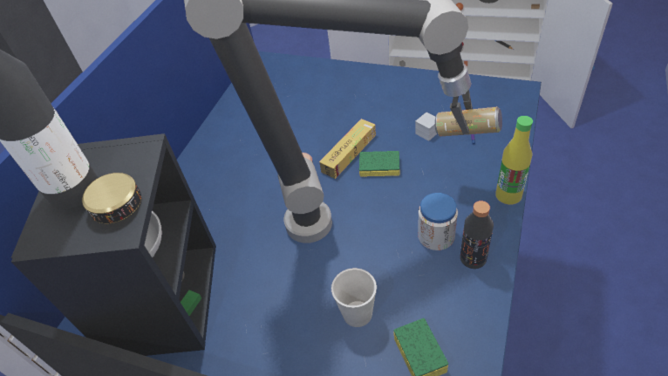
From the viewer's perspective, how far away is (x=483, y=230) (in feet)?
3.40

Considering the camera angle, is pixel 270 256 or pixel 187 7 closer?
pixel 187 7

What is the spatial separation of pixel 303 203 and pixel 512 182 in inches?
18.33

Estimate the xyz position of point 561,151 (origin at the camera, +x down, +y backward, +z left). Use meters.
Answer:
(-0.176, -2.564, -1.095)

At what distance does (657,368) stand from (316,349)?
143.5cm

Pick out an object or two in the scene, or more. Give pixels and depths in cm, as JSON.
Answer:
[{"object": "cube", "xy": [426, 126], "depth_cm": 137.6}, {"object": "box", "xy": [347, 148], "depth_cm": 135.8}, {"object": "can", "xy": [112, 198], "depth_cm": 83.3}, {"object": "jar", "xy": [437, 221], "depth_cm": 109.5}]

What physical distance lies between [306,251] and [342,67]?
0.70m

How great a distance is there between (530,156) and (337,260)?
47.4 cm

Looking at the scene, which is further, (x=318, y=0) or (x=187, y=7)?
(x=318, y=0)

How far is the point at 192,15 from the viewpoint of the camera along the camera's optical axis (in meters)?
0.77

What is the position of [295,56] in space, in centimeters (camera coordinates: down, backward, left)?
(-42.8, -172.8, 12.6)

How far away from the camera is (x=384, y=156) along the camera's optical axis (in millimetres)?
1346

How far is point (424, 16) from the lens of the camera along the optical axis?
91.5 centimetres

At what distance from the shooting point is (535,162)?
8.308 feet

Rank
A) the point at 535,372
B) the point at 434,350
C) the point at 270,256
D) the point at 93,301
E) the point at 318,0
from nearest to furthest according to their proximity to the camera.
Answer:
1. the point at 318,0
2. the point at 93,301
3. the point at 434,350
4. the point at 270,256
5. the point at 535,372

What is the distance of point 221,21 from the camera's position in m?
0.79

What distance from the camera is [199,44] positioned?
1.46 m

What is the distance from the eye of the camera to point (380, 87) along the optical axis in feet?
5.16
